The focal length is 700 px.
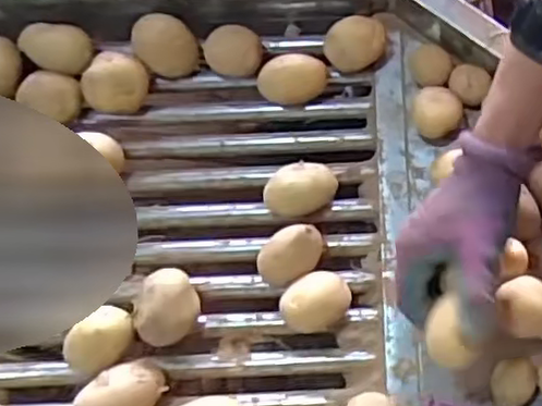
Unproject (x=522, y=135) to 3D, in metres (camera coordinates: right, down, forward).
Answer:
(0.164, -0.044, 0.435)

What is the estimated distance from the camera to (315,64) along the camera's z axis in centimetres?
58.0

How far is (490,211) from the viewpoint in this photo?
43.4 centimetres

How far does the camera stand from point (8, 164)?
615 millimetres

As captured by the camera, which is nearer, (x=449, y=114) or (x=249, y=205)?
(x=449, y=114)

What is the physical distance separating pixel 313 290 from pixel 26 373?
23.7cm

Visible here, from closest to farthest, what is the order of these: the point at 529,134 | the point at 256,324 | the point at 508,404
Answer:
1. the point at 529,134
2. the point at 508,404
3. the point at 256,324

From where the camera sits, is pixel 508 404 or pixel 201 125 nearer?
pixel 508 404

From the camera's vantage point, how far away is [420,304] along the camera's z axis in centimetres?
46.8

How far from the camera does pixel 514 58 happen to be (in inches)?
16.48

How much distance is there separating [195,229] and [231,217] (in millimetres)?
31

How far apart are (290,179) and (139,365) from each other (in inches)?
6.98

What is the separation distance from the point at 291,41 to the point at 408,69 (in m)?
0.115

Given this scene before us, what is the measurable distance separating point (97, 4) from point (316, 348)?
0.342 meters

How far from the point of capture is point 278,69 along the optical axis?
58.4 centimetres

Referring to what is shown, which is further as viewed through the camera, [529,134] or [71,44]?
[71,44]

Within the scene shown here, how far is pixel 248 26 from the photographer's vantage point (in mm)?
628

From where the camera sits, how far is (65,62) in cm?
62.7

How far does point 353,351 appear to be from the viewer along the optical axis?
560 mm

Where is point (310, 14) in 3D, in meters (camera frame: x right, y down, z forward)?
(0.036, -0.170, 0.629)

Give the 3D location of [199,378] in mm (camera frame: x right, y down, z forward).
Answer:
(-52, 136, 575)

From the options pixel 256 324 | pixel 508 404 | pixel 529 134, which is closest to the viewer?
pixel 529 134

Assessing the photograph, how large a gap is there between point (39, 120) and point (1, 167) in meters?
0.052
